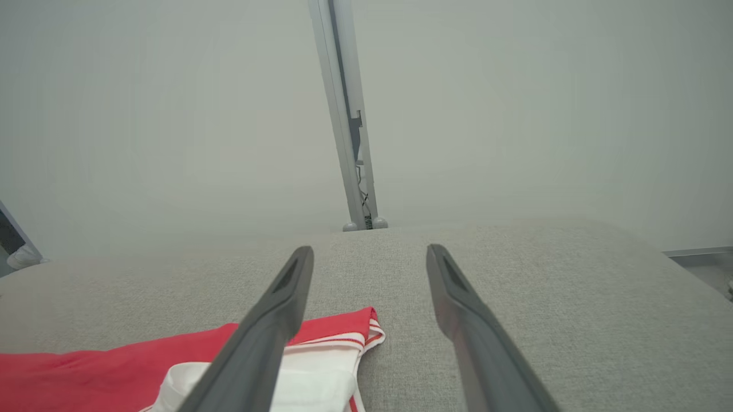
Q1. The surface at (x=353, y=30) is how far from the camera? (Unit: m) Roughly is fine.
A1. 0.53 m.

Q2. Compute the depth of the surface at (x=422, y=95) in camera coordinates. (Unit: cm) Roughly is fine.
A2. It's about 57 cm away.

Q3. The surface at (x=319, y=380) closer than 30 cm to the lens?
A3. yes

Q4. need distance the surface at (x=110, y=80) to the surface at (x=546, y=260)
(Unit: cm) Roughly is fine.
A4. I'd say 87 cm.

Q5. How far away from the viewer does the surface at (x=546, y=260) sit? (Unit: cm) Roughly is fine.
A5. Looks like 30 cm.

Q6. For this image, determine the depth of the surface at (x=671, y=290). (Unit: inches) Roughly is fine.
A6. 10 in or so.

